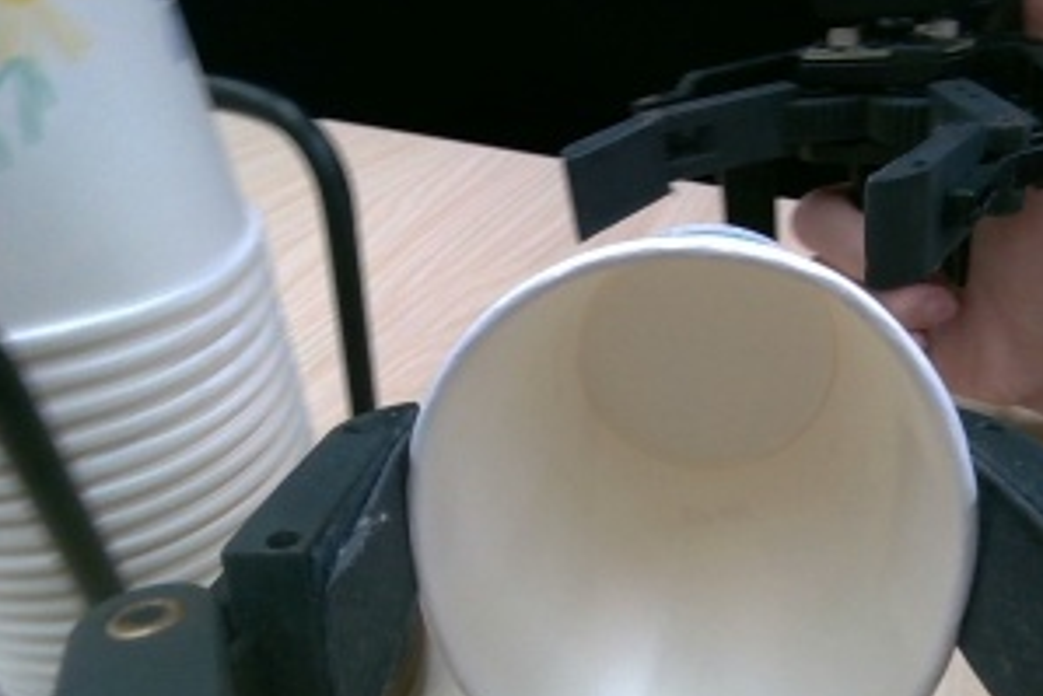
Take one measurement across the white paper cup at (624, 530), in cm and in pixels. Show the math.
Real span ≈ 6.1 cm
Edge pixels: (419, 556), (971, 487)
Span in pixels = √((971 - 419)² + (556 - 487)²) = 556 px
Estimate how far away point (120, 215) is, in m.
0.106
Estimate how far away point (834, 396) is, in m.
0.125
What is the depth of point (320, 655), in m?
0.068
